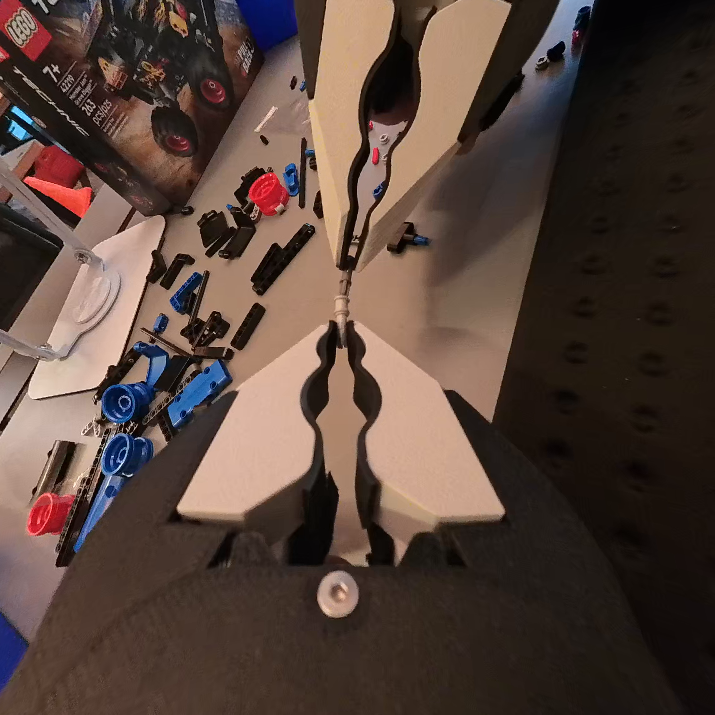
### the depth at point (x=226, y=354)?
9.9 in.

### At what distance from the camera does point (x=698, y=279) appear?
5.4 in.

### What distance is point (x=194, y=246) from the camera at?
13.6 in.

